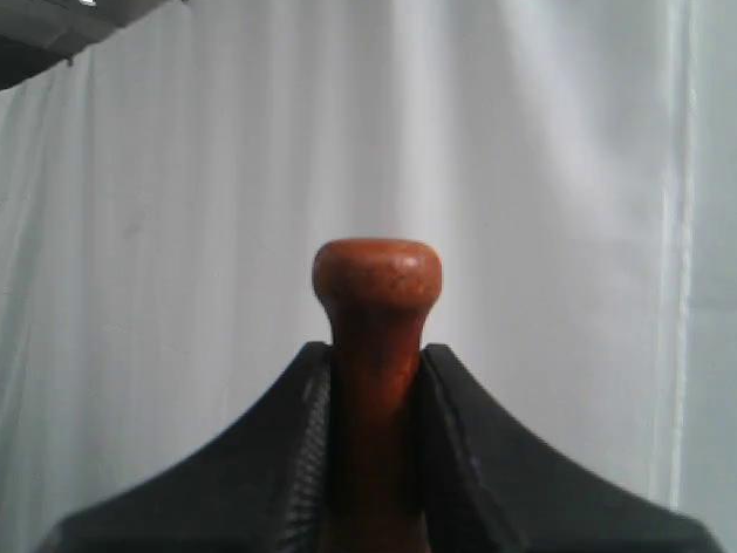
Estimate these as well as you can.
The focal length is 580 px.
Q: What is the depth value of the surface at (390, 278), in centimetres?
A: approximately 10.1 cm
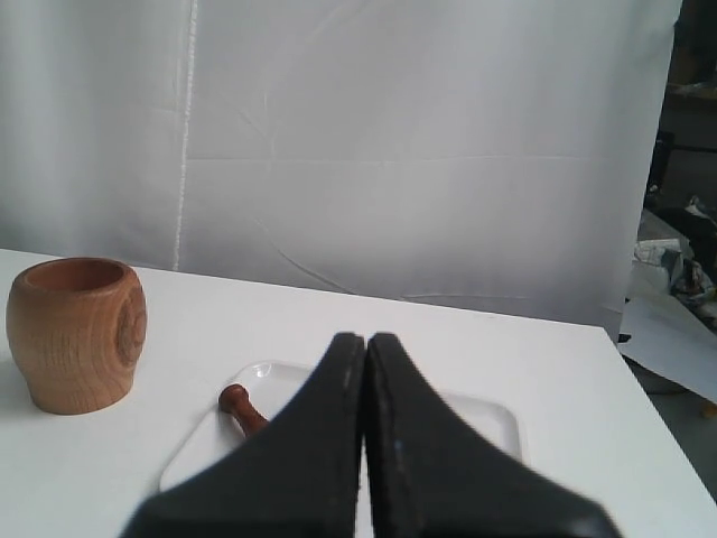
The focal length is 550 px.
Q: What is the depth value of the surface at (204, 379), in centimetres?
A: approximately 53.1 cm
